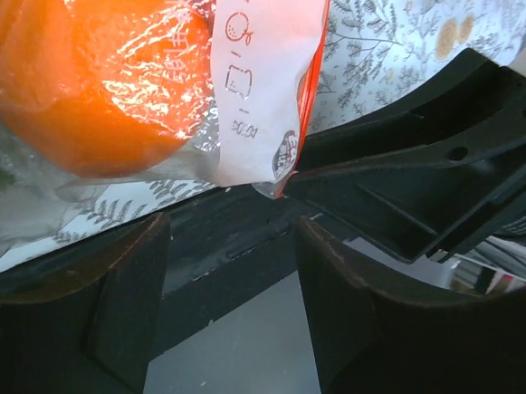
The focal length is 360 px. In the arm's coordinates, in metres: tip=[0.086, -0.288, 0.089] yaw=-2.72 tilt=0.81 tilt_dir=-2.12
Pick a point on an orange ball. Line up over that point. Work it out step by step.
Orange ball: at (97, 68)
Going straight down, the gripper lands at: (148, 169)
Error right in the image ≈ -0.046 m
Error up in the image ≈ 0.068 m
Image right, in the arm's axes = (cos(yaw), sin(yaw)) = (cos(-2.72), sin(-2.72)) = (-0.912, -0.409)
Image up, in the arm's axes = (-sin(yaw), cos(yaw)) = (0.409, -0.912)
Move = error right × image right + error up × image up = -0.046 × (-0.912, -0.409) + 0.068 × (0.409, -0.912) = (0.070, -0.043) m
New position = tip + move = (0.086, -0.288) + (0.070, -0.043) = (0.156, -0.331) m
Length of the move = √(0.070² + (-0.043)²) = 0.082 m
Already lined up (within 0.02 m)? 0.082 ≥ 0.02, so no
